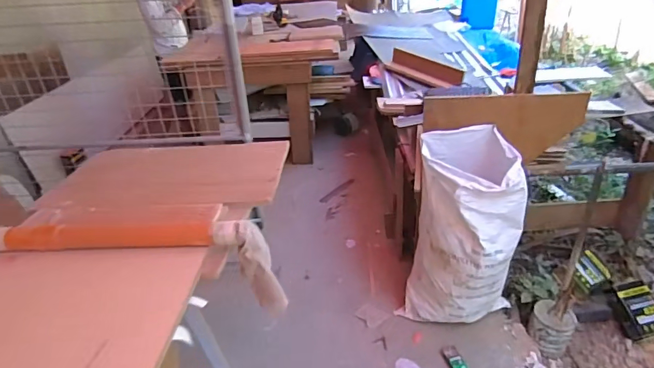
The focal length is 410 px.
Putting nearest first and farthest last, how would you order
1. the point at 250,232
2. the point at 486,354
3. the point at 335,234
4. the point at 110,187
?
the point at 250,232, the point at 110,187, the point at 486,354, the point at 335,234

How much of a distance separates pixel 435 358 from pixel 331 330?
45.7cm

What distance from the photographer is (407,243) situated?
2172mm

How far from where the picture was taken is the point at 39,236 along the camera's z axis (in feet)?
3.429

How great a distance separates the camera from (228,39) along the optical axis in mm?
1496

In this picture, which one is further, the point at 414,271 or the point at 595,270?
the point at 595,270

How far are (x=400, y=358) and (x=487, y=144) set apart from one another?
0.940m

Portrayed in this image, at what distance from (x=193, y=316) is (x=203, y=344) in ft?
0.416

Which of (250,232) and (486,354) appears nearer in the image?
(250,232)

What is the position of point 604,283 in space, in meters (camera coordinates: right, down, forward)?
(1.369, 0.492, 2.040)

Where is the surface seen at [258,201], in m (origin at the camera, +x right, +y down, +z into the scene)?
(-0.202, 0.053, 1.227)

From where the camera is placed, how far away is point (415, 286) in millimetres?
1869

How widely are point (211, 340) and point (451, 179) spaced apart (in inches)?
44.26

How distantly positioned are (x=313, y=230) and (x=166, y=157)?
1238mm

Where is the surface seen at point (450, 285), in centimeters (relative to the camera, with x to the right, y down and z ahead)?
(50.5, 41.8, 169.8)

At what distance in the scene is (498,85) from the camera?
8.464ft

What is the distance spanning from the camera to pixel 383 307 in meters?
1.951

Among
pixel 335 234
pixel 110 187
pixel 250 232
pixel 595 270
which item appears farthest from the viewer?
pixel 335 234

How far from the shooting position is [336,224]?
262.2 cm

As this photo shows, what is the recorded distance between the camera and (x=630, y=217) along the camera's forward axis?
87.09 inches

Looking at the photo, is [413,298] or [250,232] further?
[413,298]

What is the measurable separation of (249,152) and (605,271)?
6.165 feet

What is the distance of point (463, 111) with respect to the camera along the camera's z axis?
65.39 inches
